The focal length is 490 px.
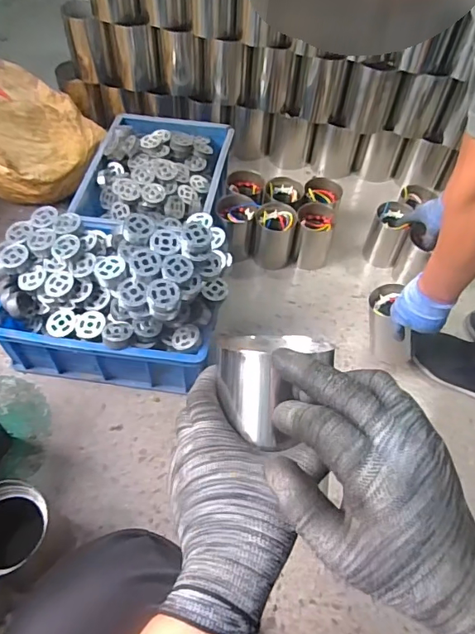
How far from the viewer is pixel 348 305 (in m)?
1.12

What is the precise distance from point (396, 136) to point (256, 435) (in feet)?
3.75

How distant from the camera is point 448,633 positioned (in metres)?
0.27

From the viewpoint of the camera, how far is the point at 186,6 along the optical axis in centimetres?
115.9

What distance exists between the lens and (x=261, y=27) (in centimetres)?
115.2

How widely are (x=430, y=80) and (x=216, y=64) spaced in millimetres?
527

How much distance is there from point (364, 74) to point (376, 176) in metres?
0.31

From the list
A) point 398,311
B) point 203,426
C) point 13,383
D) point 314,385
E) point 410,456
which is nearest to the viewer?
point 410,456

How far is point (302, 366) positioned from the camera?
30.4cm

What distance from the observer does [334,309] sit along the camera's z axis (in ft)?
3.67

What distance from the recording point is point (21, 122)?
1.16 meters

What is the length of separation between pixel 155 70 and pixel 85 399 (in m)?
0.89

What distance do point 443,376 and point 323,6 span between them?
33.52 inches

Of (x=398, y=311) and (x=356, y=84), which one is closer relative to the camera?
(x=398, y=311)

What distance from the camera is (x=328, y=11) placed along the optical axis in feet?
3.57

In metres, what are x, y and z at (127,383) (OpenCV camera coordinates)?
(-0.223, 0.135, 0.986)

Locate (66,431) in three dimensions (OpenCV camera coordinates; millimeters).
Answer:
(-318, 214, 905)

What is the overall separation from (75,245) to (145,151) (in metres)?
0.40

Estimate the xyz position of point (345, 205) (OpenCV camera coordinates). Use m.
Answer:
(0.329, -0.340, 1.482)

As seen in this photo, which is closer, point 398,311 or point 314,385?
point 314,385

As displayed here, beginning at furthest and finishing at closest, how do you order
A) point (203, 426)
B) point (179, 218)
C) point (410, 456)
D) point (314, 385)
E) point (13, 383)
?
point (179, 218) → point (13, 383) → point (203, 426) → point (314, 385) → point (410, 456)

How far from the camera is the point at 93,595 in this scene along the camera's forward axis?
0.34 metres

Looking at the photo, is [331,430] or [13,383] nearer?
[331,430]
